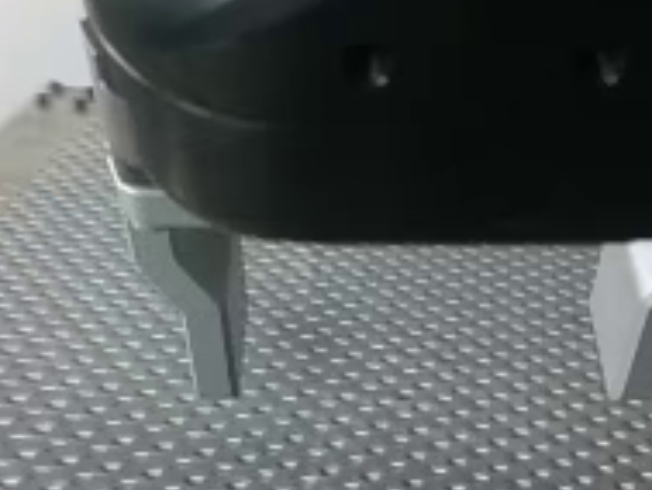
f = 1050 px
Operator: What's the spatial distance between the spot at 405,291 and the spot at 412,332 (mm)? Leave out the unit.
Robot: 48
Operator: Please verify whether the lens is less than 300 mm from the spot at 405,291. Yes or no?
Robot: no
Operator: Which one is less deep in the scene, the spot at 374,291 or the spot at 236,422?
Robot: spot at 236,422
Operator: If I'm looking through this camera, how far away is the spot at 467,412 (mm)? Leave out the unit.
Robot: 535
